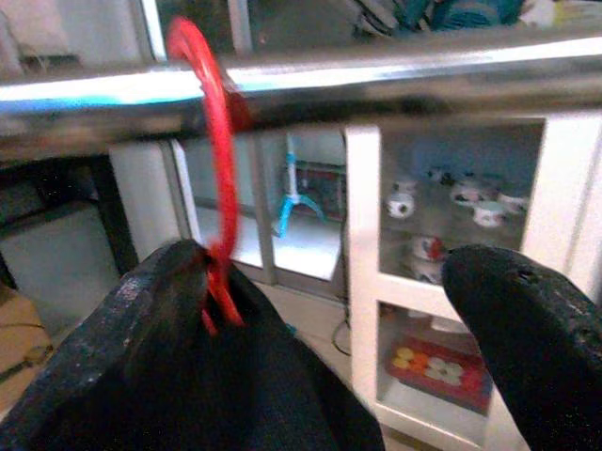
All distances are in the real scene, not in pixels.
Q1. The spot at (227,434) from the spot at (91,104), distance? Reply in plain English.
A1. The Euclidean distance from the spot at (227,434) to the spot at (91,104) measures 8.6 centimetres.

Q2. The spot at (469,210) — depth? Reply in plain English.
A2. From the viewpoint of this photo, the spot at (469,210) is 70.7 centimetres away.

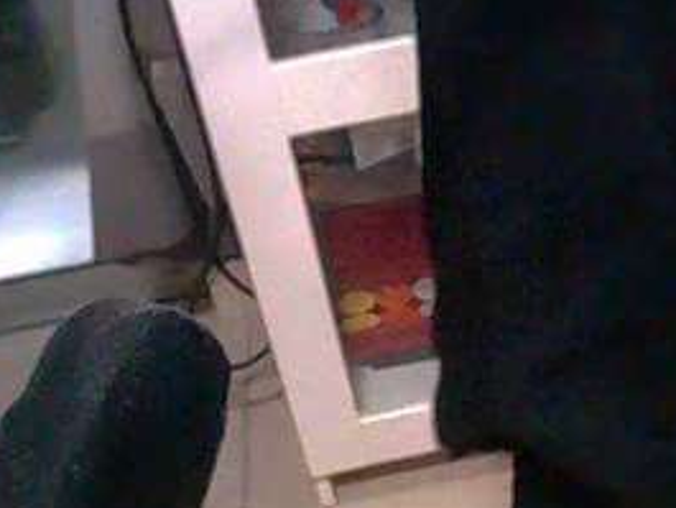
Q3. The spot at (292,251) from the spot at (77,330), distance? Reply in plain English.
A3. The Euclidean distance from the spot at (292,251) to the spot at (77,330) measures 75.9 centimetres.

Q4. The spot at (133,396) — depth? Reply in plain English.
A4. From the viewpoint of this photo, the spot at (133,396) is 8.4 centimetres away.

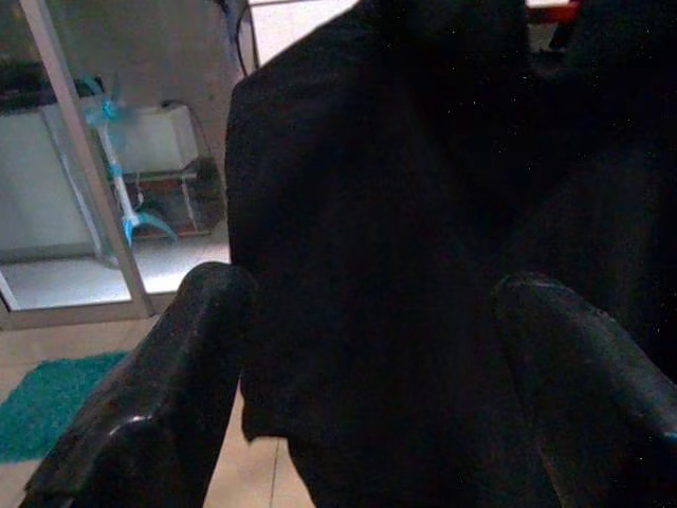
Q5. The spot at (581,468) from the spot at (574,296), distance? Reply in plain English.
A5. The Euclidean distance from the spot at (581,468) to the spot at (574,296) measures 3.0 centimetres.

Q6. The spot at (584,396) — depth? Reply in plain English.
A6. From the viewpoint of this photo, the spot at (584,396) is 6.8 centimetres away.

